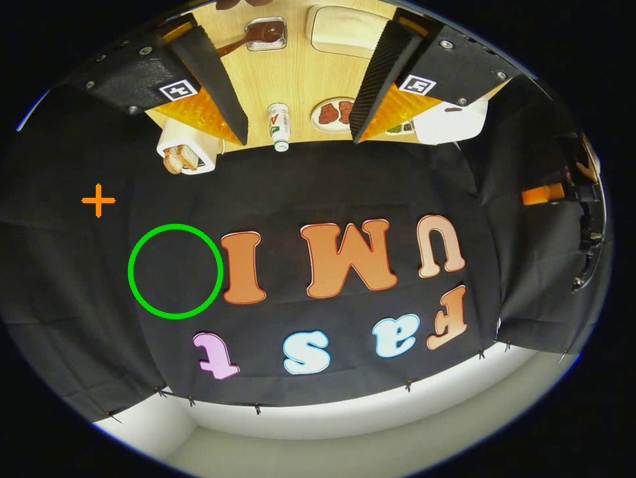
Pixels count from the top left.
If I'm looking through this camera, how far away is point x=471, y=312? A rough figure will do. 33 in
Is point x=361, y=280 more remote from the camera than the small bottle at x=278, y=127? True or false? True
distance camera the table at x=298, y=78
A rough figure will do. 16 in
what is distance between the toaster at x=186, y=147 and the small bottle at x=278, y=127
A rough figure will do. 10 in
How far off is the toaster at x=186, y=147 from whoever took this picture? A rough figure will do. 16 in
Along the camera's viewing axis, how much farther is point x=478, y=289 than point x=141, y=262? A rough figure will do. 7 in
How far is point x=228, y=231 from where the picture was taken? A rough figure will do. 30 in
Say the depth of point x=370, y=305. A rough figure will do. 31 in
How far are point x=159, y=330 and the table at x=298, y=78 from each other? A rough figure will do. 47 in
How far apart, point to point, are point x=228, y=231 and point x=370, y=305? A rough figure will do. 26 in
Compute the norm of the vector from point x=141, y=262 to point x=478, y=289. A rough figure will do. 66 in
